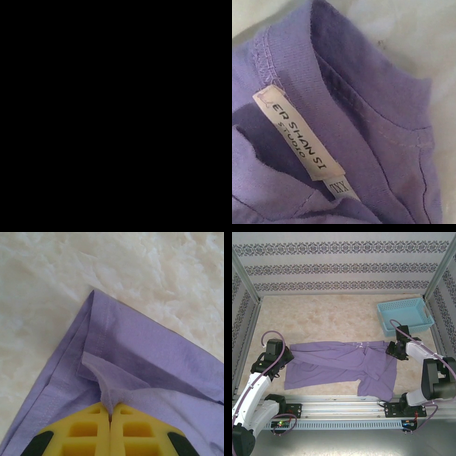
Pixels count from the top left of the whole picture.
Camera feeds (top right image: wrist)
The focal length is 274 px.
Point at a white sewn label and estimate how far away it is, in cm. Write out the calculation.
Location: (298, 142)
Endpoints: (261, 89), (330, 177)
Size in pixels = √((330 - 261)² + (177 - 89)²) = 112 px
Real size ≈ 3.9 cm
Distance = focal length · real size / size in pixels = 274 · 3.9 / 112 = 9.5 cm
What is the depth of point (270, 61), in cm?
8.7
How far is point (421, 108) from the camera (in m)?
0.092
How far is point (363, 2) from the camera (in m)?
0.098
